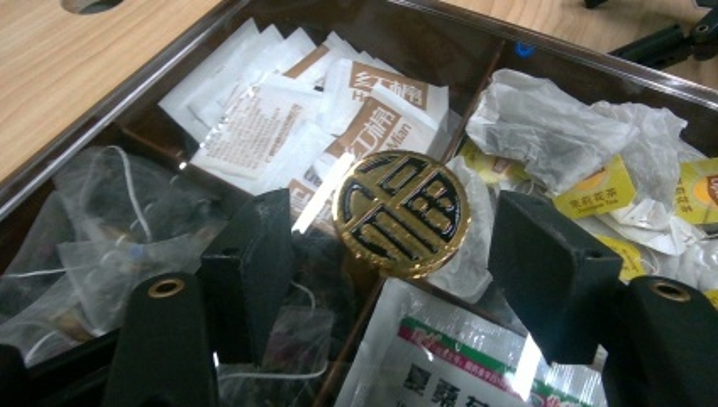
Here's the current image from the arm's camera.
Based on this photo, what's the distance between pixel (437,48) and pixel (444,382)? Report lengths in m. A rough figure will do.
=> It's about 0.16 m.
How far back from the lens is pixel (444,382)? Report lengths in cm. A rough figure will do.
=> Estimated at 11 cm.
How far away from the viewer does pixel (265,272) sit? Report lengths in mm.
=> The depth is 79 mm.
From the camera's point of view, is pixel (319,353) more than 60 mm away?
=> Yes.
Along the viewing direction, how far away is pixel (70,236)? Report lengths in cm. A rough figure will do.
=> About 13 cm.
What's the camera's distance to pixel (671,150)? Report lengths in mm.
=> Close to 140 mm.
